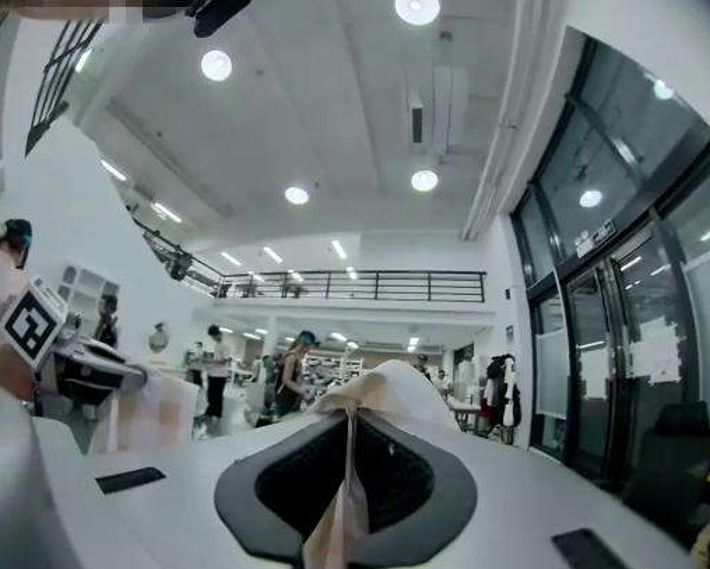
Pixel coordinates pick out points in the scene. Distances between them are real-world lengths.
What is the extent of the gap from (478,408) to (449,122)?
464.2cm

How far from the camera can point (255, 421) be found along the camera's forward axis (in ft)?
7.604

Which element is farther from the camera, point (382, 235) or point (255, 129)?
point (382, 235)

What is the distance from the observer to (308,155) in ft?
14.977

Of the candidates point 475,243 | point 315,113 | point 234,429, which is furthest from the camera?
point 475,243

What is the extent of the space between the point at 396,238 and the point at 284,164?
11.172 ft

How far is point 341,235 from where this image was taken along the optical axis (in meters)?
5.811

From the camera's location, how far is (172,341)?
3.141 m

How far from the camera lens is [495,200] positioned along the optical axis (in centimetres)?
379.8

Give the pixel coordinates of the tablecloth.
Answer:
[343,510]

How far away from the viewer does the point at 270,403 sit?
193.9 centimetres

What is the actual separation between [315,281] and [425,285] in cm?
286.4

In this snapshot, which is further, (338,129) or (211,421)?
(338,129)

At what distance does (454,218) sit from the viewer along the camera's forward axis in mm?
5047

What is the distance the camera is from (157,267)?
299.3 cm

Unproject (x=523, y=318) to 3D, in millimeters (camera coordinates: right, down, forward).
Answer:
(2879, 508, 3010)

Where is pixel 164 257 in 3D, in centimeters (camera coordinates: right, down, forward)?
(-473.4, -78.2, 419.5)

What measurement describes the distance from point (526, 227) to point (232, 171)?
22.599 feet
